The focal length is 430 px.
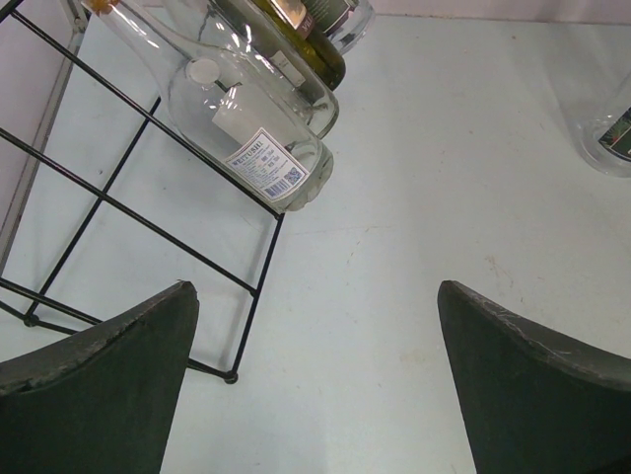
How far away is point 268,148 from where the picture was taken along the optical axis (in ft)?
1.227

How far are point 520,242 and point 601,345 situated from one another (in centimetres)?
12.9

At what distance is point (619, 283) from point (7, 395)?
543 mm

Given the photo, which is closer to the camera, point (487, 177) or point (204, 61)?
point (204, 61)

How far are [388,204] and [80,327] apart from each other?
33.7 cm

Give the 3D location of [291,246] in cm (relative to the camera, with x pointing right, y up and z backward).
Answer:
(-2.5, -1.0, -44.8)

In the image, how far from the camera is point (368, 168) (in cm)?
50.8

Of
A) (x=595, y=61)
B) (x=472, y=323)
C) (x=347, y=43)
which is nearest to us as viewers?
(x=472, y=323)

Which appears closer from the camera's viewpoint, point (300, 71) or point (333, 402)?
point (333, 402)

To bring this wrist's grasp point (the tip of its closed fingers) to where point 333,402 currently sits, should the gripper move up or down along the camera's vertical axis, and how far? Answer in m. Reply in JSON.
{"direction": "down", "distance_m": 0.128}

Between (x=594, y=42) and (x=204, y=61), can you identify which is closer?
(x=204, y=61)

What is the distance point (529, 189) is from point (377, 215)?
0.198m

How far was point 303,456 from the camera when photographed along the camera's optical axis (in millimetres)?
350

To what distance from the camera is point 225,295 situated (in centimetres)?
41.5

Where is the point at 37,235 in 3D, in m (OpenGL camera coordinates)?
(-0.284, 0.001, -0.434)

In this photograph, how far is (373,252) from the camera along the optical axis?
1.480ft

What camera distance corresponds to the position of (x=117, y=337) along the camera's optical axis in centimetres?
9.4

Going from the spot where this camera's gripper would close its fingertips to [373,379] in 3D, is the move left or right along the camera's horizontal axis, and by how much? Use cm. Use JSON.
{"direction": "right", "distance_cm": 5.3}

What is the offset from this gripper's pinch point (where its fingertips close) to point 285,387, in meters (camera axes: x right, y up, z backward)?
(-0.026, -0.116, -0.228)

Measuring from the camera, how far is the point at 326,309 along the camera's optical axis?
0.416 m

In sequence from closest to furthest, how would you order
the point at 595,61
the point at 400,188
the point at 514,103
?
the point at 400,188, the point at 514,103, the point at 595,61

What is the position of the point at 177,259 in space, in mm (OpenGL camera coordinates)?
(-139, -23, -431)

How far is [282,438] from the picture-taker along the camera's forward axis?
35.6 cm

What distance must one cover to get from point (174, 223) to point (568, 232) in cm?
44.3

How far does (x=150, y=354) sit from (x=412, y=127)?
499 mm

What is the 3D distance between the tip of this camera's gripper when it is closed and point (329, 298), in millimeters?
277

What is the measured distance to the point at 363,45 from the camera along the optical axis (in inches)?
24.65
